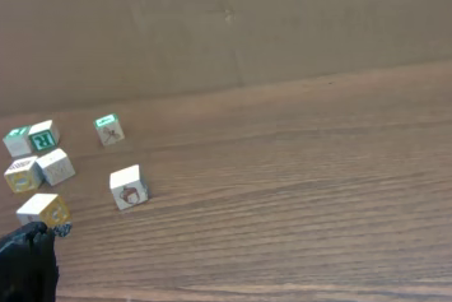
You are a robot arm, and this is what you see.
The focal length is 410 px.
Projected onto the approach axis, the distance from the fingertips to the cube near x=127, y=185 comes to 26.9cm.
Relative to the end effector, the cube near x=127, y=185 falls on the left.
